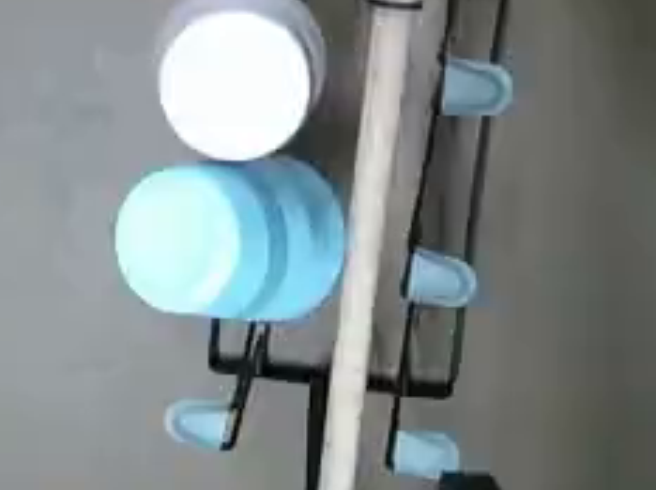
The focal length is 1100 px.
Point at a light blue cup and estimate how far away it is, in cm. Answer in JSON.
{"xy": [215, 240], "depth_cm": 41.2}
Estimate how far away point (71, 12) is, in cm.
57.3
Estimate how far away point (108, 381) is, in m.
0.61
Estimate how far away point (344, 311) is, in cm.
40.3
